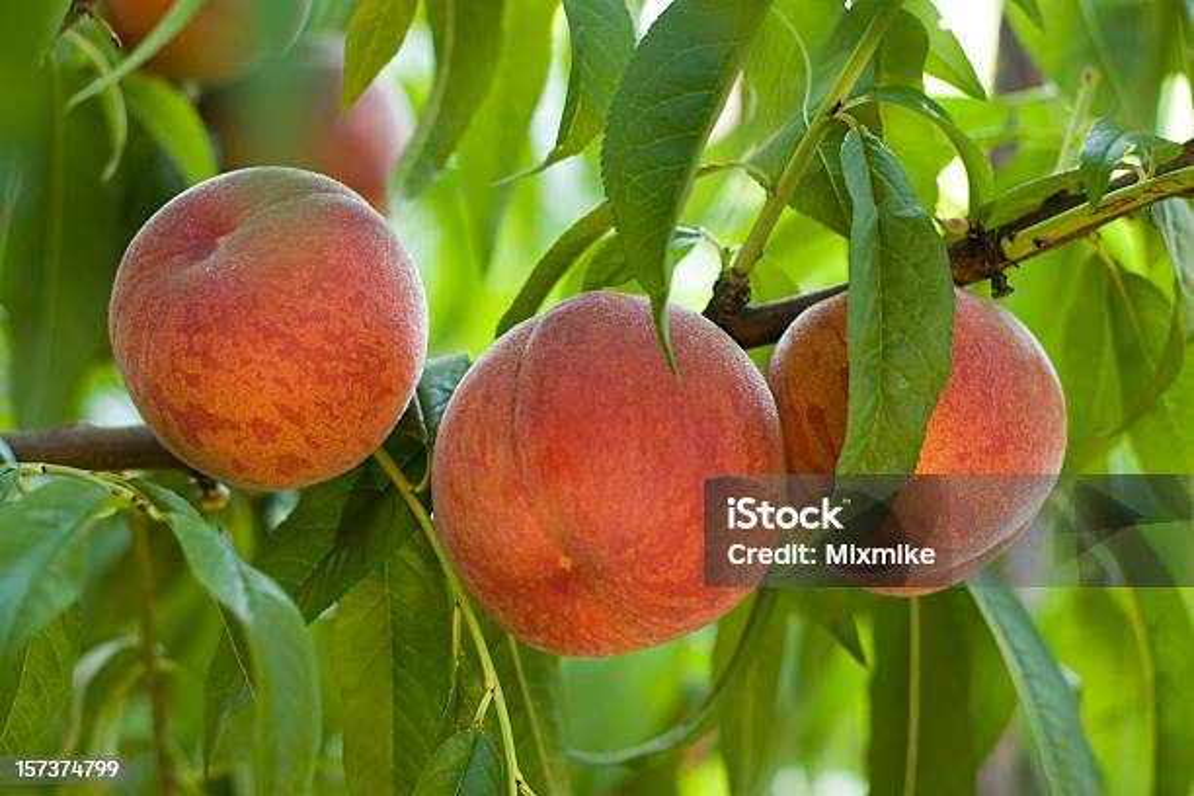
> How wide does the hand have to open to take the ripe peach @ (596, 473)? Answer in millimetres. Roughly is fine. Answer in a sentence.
I'd estimate 75 mm.
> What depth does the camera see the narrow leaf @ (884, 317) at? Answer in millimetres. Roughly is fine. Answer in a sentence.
The depth is 556 mm.
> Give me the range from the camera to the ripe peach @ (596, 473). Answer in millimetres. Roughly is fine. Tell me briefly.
Close to 554 mm.
